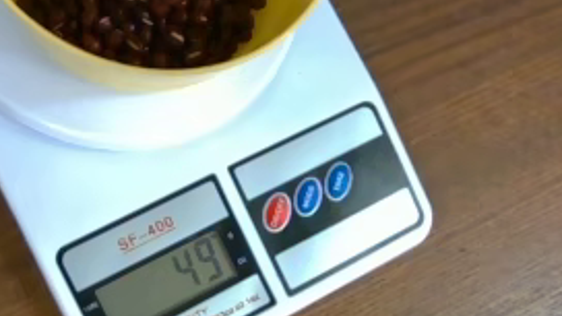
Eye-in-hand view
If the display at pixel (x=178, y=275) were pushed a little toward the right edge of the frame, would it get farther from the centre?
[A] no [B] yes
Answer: A
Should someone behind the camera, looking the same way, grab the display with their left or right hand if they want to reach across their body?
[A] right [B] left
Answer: A
